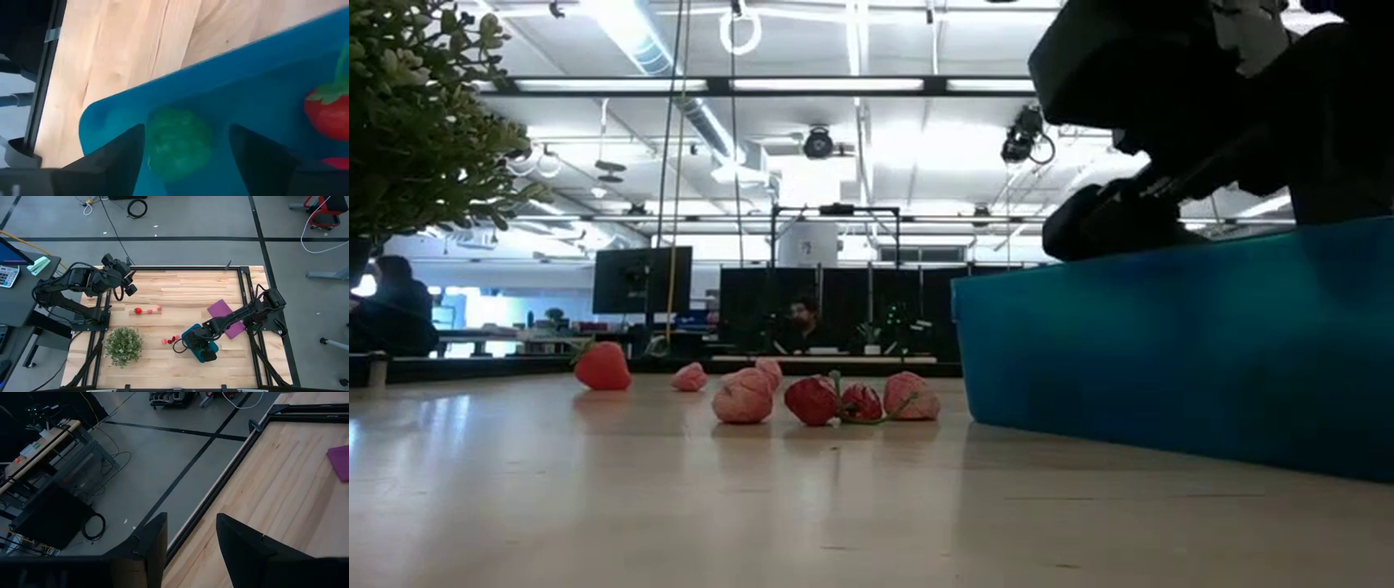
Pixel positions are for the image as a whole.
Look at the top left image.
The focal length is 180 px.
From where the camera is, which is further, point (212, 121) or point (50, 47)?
point (50, 47)

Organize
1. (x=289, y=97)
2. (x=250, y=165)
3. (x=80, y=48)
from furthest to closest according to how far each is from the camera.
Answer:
(x=80, y=48), (x=289, y=97), (x=250, y=165)

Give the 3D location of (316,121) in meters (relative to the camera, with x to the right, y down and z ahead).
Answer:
(0.087, 0.014, 0.106)

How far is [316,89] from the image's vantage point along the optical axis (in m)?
0.112

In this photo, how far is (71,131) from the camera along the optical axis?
20.3 centimetres

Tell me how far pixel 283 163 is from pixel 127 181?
0.202 ft

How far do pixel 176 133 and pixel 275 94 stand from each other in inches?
3.10

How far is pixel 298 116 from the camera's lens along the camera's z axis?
0.409 feet

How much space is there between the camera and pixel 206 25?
0.150 m

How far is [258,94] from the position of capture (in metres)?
0.134

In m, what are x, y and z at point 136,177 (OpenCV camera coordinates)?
(-0.018, 0.040, 0.089)

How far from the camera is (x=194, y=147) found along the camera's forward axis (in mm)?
120

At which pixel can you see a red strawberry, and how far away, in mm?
[327, 112], 101 mm

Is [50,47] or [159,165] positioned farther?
[50,47]

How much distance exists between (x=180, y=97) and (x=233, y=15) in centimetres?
7.9

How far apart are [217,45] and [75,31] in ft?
0.520

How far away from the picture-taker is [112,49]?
0.182 meters

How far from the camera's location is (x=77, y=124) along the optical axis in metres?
0.200
